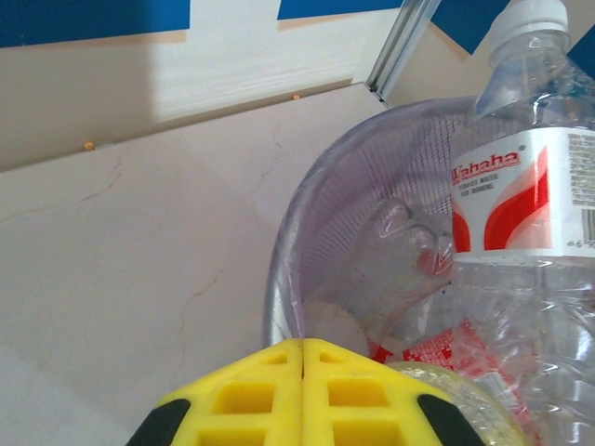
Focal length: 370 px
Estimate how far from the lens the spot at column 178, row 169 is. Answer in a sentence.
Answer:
Relative to the camera, the spot at column 178, row 169 sits at a depth of 0.469 meters.
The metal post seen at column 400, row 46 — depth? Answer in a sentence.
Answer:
The camera's distance to the metal post seen at column 400, row 46 comes out to 0.651 meters.
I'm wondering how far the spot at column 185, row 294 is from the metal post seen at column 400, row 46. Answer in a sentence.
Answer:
The spot at column 185, row 294 lies at a distance from the metal post seen at column 400, row 46 of about 0.561 meters.
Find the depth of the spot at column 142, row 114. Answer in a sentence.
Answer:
The depth of the spot at column 142, row 114 is 0.482 meters.
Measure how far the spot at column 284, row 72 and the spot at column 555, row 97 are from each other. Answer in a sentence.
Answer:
Measured in 3D, the distance from the spot at column 284, row 72 to the spot at column 555, row 97 is 0.478 meters.
